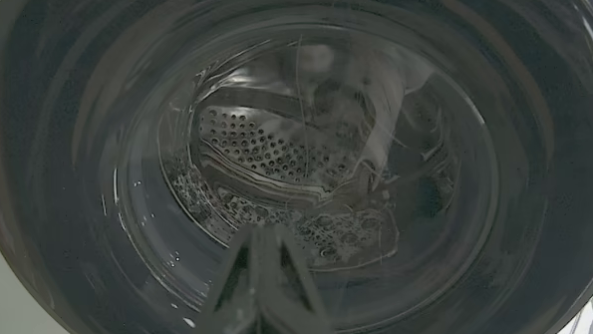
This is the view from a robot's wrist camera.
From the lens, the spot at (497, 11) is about 29.9 centimetres away.
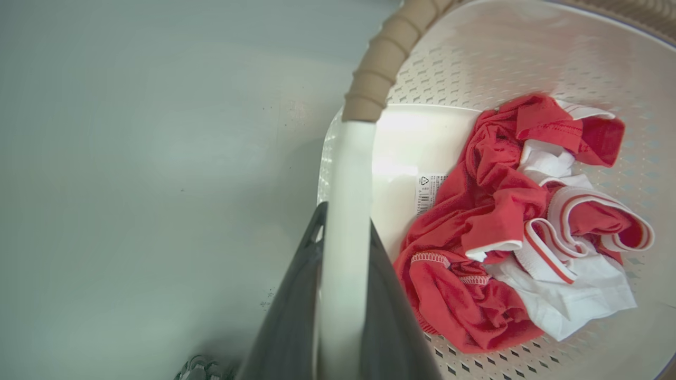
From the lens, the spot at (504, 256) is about 19.2 centimetres away.
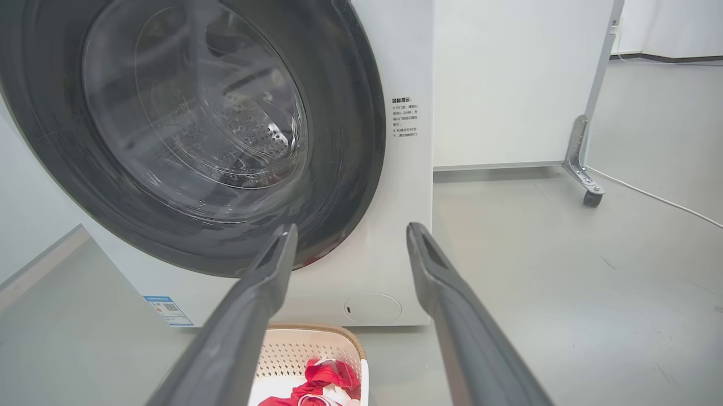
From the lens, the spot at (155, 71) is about 38.5 centimetres away.
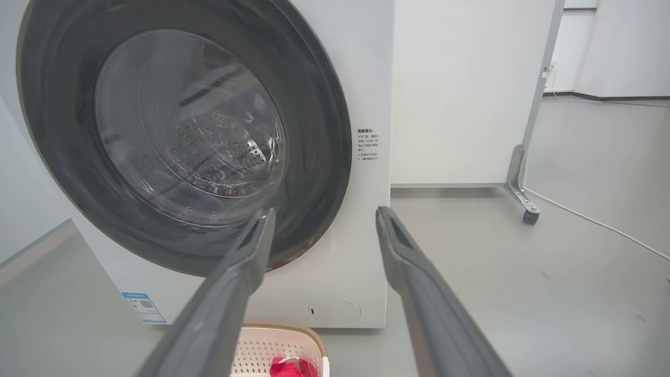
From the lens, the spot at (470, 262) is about 81.1 centimetres away.
